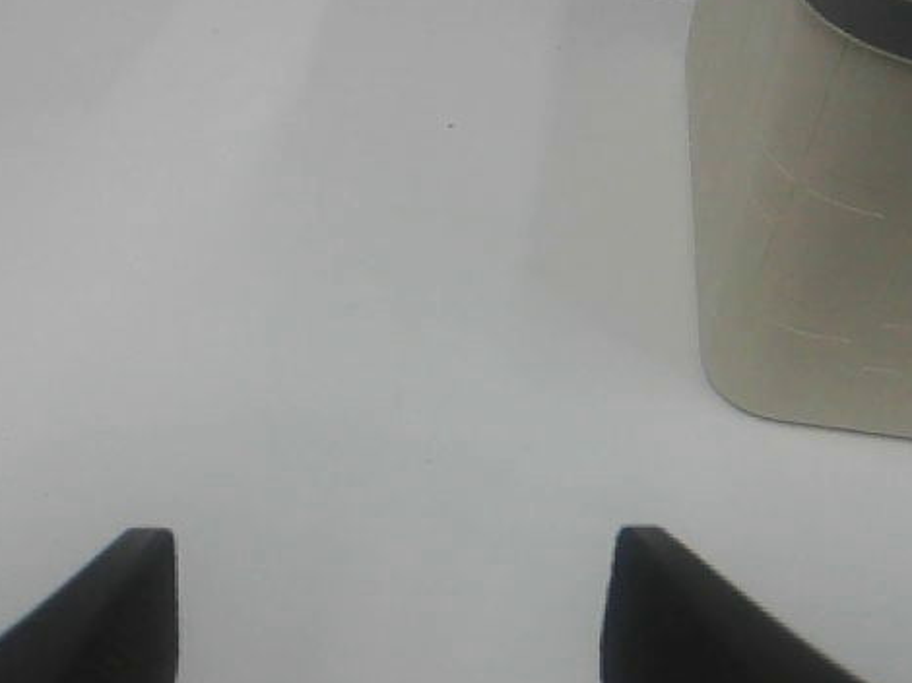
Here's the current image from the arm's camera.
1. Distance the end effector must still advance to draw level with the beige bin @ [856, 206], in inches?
8.9in
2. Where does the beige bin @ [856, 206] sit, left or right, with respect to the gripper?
right
